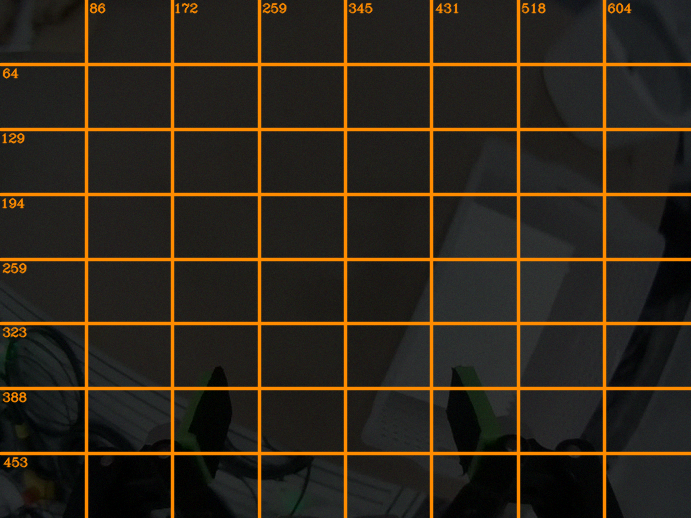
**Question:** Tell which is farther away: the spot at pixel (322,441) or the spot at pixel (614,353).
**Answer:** The spot at pixel (322,441).

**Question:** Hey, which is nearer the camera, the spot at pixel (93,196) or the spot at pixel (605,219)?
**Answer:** The spot at pixel (605,219).

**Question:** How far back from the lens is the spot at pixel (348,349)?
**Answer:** Roughly 401 mm.

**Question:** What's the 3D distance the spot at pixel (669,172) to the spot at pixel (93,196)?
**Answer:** Roughly 706 mm.

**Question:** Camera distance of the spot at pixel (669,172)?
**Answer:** Roughly 352 mm.

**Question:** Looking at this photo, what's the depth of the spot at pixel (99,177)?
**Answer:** Roughly 400 mm.

